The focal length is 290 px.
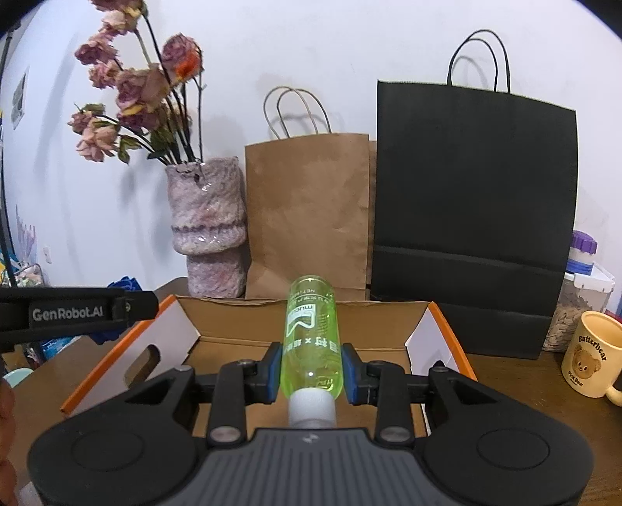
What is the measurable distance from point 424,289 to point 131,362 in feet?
1.126

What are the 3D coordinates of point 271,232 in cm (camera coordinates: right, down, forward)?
(-6.4, -7.5, 44.2)

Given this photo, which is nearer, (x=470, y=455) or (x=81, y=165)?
(x=470, y=455)

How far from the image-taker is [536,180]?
23.5 cm

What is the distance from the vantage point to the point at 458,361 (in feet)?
0.738

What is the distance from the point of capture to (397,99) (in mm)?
269

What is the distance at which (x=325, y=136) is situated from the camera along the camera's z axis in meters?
0.363

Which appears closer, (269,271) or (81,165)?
(269,271)

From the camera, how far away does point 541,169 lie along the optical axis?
22.8 cm

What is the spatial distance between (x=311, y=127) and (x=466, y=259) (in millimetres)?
307

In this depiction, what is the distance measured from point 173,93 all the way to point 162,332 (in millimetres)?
316

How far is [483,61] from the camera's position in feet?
0.907

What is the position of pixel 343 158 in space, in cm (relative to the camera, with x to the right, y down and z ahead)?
(4.2, -16.6, 36.5)

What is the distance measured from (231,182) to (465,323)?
0.392 metres

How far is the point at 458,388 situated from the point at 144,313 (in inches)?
5.79

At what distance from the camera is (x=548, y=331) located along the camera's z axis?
297 millimetres

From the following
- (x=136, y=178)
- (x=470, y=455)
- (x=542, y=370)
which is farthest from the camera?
(x=136, y=178)

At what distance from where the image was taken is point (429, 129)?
270 millimetres

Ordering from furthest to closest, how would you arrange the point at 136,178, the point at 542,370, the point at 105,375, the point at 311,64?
the point at 136,178 > the point at 311,64 > the point at 542,370 > the point at 105,375

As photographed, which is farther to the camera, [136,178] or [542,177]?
[136,178]

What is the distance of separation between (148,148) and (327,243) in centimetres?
33.6

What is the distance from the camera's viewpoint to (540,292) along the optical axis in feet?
0.897

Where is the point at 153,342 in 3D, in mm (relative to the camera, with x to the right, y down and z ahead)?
(-181, 70, 289)
